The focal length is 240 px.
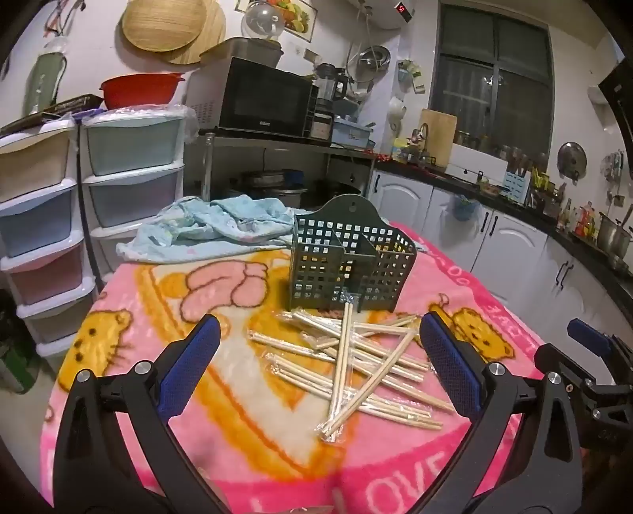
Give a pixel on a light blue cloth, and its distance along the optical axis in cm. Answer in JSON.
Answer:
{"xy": [206, 229], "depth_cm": 46.0}

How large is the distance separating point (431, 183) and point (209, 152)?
49.03 inches

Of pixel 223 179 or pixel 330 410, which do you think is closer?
pixel 330 410

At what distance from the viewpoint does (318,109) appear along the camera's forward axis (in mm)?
1000

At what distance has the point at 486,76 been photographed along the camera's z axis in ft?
4.322

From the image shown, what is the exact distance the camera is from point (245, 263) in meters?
0.433

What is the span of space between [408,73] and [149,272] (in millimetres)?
2175

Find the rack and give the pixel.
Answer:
(348, 261)

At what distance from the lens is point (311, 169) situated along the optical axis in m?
1.627

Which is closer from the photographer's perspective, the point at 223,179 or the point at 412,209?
the point at 223,179

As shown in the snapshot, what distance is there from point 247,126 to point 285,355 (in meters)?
0.741

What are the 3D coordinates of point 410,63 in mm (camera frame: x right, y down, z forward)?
(769, -1536, 1439)

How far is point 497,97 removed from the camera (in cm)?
132.1

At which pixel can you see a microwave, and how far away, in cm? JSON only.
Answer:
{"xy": [265, 99], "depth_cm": 72.5}

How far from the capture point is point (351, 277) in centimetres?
35.2

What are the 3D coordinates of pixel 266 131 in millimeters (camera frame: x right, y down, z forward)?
(-181, -434, 796)

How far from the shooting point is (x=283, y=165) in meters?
1.415

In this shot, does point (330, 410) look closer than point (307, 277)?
Yes

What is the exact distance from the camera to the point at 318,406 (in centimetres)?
21.0

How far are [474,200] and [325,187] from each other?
92.9 cm
